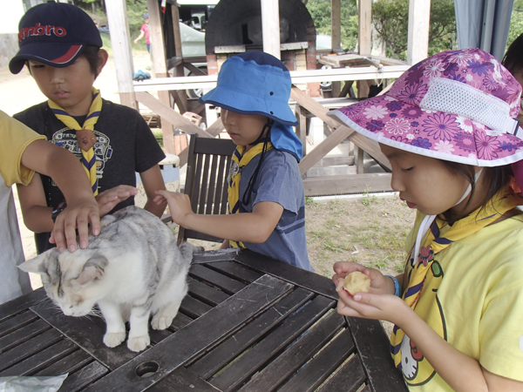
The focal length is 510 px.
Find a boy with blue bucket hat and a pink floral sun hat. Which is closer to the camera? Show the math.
Boy with blue bucket hat: pixel (255, 163), depth ≈ 143.6 cm
Pink floral sun hat: pixel (447, 111), depth ≈ 83.2 cm
Compare the depths: 83.2 < 143.6
Answer: pink floral sun hat
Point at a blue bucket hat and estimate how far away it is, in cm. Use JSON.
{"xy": [259, 95], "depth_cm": 134.4}
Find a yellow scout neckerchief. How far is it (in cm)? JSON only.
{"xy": [443, 243], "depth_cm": 90.8}
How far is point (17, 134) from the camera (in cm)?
121.2
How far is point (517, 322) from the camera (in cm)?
76.0
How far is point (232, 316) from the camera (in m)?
1.096
